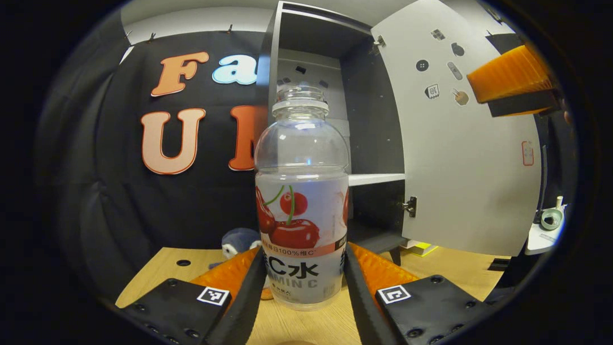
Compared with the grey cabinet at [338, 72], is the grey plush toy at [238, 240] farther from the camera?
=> no
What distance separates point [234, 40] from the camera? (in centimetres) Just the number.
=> 71.0
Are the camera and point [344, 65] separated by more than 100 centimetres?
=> no
